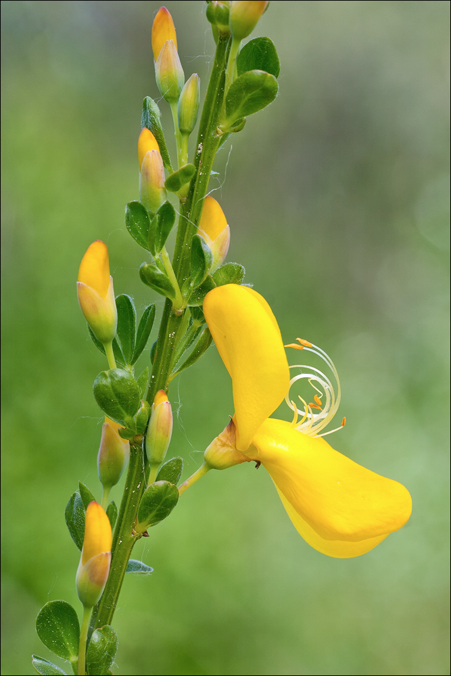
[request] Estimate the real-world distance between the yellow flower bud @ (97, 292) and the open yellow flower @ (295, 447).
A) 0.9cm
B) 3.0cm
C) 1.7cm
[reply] B
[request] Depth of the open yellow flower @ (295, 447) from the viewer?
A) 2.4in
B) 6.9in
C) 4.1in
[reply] C
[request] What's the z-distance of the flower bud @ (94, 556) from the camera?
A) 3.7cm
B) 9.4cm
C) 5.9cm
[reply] B
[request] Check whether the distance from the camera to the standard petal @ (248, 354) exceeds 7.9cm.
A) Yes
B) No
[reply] A
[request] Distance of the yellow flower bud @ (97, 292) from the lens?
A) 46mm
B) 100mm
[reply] B
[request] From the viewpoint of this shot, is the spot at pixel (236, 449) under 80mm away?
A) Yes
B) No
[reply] B
